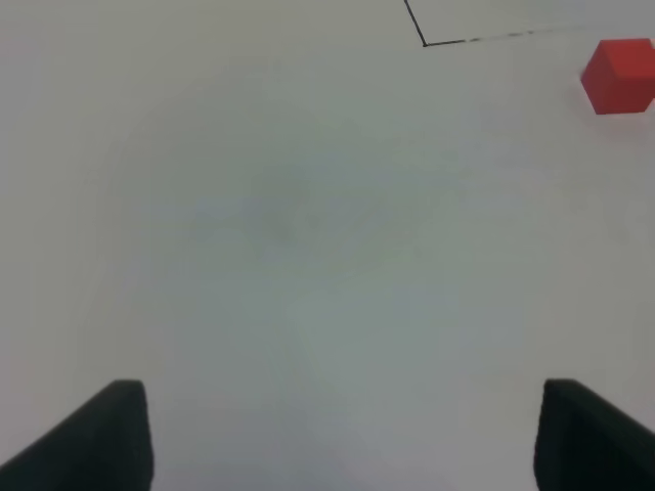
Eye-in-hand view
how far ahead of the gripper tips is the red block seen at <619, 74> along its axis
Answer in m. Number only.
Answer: 0.349
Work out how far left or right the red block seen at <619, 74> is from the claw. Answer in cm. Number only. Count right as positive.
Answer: 19.9
